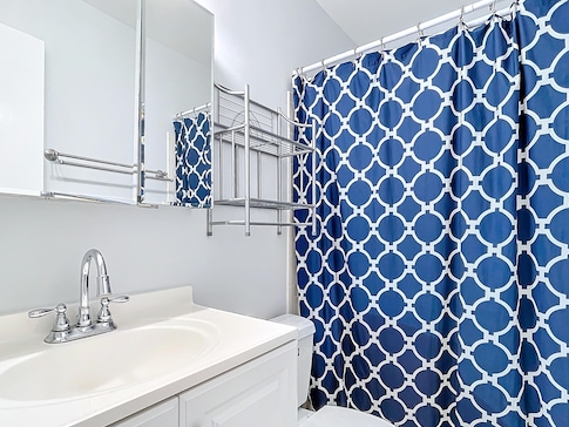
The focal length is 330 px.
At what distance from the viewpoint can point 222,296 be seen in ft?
4.49

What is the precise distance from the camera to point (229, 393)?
0.72 m

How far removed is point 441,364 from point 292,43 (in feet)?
5.82

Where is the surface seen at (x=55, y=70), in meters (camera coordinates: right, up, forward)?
(-0.62, 0.39, 0.90)

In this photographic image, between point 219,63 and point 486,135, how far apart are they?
1.12 meters

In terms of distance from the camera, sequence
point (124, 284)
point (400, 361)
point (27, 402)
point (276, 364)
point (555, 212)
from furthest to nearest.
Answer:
point (400, 361)
point (555, 212)
point (124, 284)
point (276, 364)
point (27, 402)

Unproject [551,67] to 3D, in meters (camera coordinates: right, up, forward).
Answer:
(0.95, 0.52, 1.25)

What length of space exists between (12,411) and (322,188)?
148cm

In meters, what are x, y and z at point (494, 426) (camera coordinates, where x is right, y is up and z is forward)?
(0.84, -0.85, 1.31)

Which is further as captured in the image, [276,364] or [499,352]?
[499,352]

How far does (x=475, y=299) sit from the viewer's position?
1344mm

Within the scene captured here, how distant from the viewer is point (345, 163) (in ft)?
5.56

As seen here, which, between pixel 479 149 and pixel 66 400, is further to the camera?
pixel 479 149

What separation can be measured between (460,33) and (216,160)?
44.2 inches

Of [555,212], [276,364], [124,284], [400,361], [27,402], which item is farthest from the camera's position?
[400,361]

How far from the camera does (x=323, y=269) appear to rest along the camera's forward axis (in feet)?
5.68

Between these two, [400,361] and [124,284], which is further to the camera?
[400,361]

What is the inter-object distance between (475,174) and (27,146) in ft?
5.01

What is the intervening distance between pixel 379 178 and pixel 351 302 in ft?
2.03

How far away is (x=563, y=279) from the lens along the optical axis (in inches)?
47.3

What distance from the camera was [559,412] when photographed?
120 cm

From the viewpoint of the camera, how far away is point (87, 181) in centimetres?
94

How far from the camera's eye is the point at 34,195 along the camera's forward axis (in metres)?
0.82
